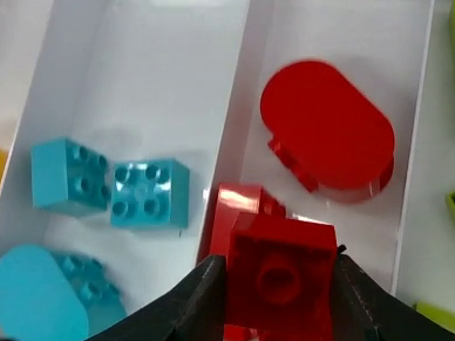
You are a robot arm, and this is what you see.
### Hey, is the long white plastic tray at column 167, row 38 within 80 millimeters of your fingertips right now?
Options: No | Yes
No

